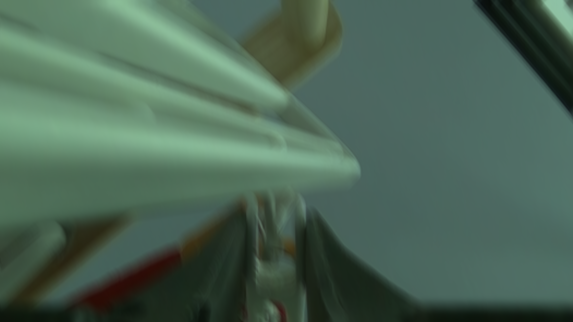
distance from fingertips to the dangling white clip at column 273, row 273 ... 2 cm
